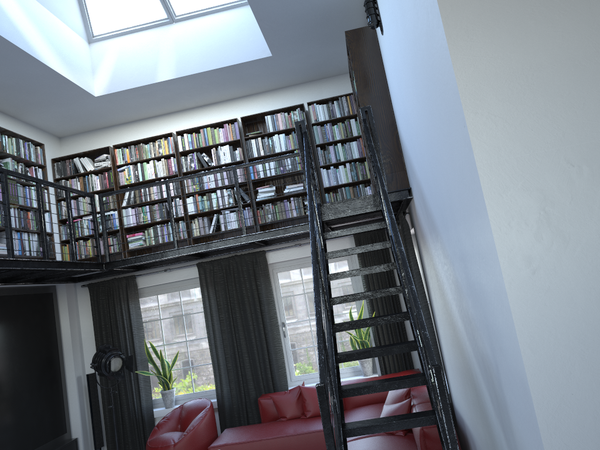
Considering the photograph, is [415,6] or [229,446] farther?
[229,446]

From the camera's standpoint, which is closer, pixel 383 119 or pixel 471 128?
pixel 471 128

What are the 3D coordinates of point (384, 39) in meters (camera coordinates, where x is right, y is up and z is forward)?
(0.72, 1.40, 4.42)

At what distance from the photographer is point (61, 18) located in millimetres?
5848

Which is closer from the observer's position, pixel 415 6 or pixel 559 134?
pixel 559 134

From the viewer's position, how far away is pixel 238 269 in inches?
266

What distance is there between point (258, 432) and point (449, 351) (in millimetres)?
2548

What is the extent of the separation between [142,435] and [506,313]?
5.89 meters

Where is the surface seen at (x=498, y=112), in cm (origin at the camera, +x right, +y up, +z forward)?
(81, 37, 212)

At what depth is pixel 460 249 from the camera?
111 inches

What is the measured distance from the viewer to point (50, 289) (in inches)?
266

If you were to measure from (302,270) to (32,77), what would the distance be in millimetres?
3901

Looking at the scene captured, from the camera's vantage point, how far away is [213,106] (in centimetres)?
722

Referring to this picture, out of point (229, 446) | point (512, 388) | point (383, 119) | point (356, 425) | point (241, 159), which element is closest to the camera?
point (512, 388)

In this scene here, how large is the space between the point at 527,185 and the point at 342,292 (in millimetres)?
4899

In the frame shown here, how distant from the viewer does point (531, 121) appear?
209cm

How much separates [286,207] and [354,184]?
918mm

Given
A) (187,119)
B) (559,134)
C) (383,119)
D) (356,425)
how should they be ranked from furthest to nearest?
(187,119)
(383,119)
(356,425)
(559,134)

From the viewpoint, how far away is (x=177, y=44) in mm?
6274

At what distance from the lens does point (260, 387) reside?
6.50 meters

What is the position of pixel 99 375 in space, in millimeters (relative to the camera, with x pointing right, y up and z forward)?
(-2402, -2054, 6232)

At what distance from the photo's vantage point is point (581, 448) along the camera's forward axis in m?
1.91

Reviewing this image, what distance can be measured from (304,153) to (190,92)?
281 cm
